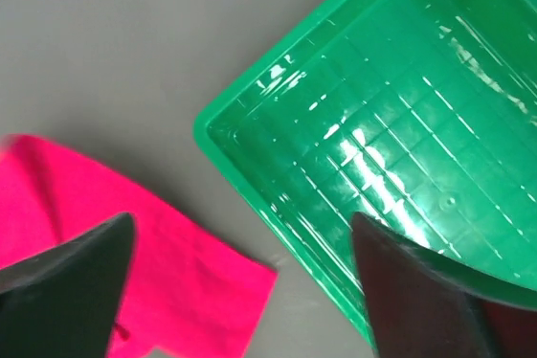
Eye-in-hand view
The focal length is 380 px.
How big is the sideways gap from the hand to the green tray at (233, 142), and which way? Answer: It comes to 0.5 inches left.
At what distance from the camera does the green tray at (233, 142) appear? Answer: That's 13.3 inches.
